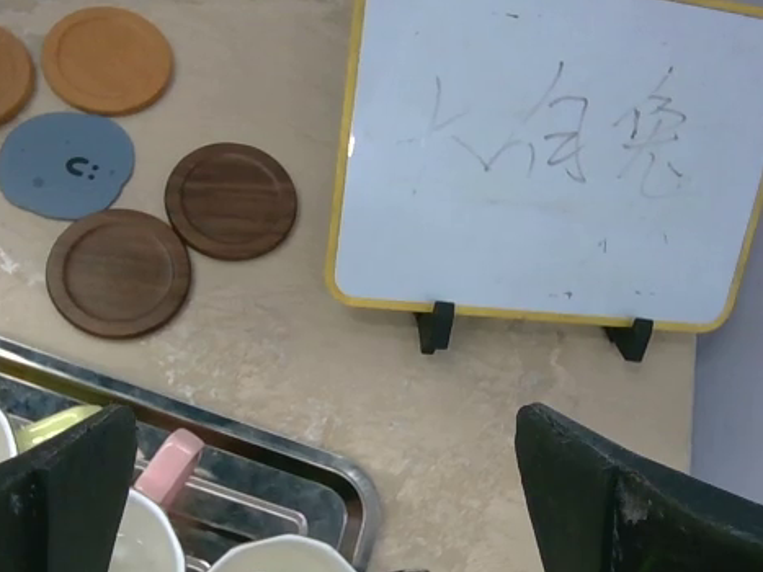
To make the centring error on the blue coaster at (62,164) worse, should the camera be rotated right or left? Answer: right
Pulling the dark brown coaster at (229,192) to centre it in the picture: is the trailing edge its left or right side? Answer: left
